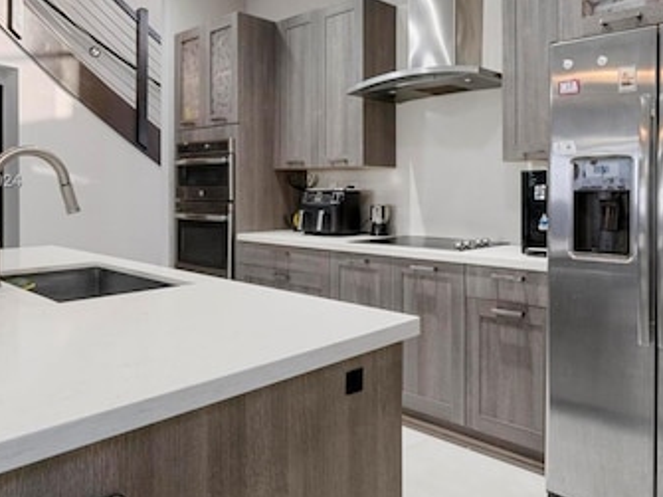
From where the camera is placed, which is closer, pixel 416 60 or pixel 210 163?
pixel 416 60

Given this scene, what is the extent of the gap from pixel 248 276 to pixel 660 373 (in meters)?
2.70

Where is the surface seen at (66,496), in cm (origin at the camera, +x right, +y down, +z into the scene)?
(-35, 32, 85)

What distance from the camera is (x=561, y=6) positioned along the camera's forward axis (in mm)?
2129

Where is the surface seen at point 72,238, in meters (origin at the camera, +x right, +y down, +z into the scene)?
(-2.09, -0.12, 4.95)

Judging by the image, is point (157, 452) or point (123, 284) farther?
point (123, 284)

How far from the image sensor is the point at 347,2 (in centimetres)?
350

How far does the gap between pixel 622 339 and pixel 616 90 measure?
909 mm

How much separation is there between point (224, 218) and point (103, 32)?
8.46 feet

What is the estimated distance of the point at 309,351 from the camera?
1.05 metres

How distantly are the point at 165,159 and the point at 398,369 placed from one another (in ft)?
12.5

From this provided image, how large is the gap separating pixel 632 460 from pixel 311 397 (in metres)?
1.50

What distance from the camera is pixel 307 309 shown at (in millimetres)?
1377

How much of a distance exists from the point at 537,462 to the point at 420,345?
2.49 ft

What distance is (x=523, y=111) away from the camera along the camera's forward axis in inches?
102

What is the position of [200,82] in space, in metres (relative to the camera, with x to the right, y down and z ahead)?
(-0.96, -1.26, 4.24)

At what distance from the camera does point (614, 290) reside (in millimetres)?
1966

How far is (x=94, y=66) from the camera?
5150 millimetres

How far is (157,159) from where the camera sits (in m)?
5.46

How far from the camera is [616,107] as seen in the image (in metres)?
1.90

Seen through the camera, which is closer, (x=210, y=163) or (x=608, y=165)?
(x=608, y=165)

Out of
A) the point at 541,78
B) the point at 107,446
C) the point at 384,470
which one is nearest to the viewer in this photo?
the point at 107,446

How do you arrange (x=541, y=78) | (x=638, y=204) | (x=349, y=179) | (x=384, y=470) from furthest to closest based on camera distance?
(x=349, y=179) → (x=541, y=78) → (x=638, y=204) → (x=384, y=470)
